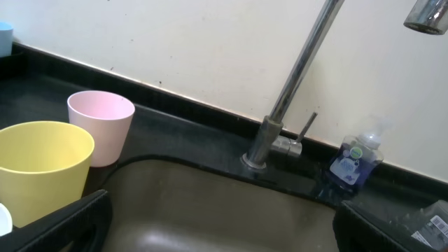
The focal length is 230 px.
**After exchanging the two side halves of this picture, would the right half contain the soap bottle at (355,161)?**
no

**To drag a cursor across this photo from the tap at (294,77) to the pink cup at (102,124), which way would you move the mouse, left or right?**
left

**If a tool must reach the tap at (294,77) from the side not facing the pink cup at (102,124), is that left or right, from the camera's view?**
right

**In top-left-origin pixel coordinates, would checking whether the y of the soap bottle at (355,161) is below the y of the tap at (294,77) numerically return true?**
no

